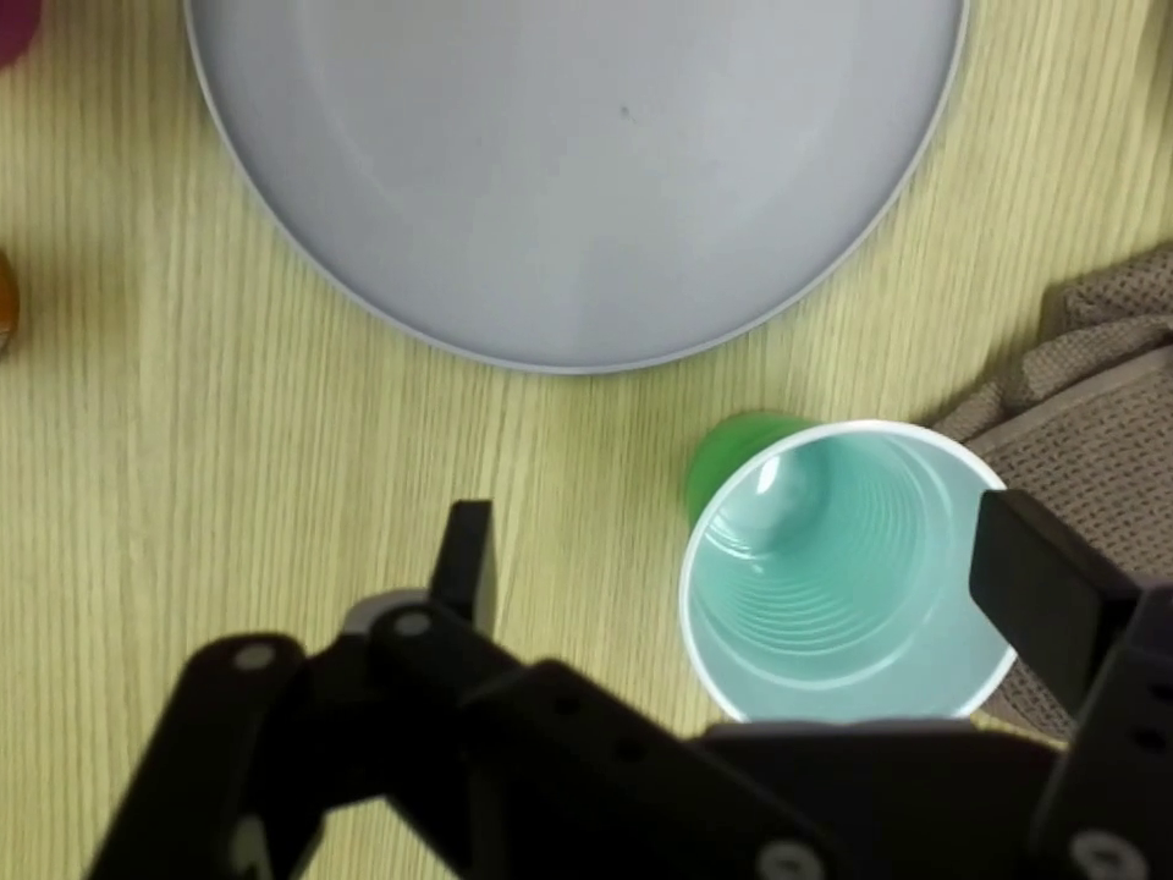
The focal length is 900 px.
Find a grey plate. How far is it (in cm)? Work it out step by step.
Position in the image: (573, 175)
Edges: (253, 186), (899, 186)
Span in pixels = 899 − 253 = 646 px
Actual span ≈ 23.2 cm
Depth = focal length × actual span ÷ span in pixels = 900 × 23.2 ÷ 646 = 32.3 cm
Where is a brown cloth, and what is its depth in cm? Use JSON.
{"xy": [1160, 419], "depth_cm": 32.2}
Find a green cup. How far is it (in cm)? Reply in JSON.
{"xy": [838, 633], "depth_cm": 31.3}
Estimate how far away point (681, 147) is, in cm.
32.3
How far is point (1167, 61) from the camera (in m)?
0.321
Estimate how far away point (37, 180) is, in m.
0.327
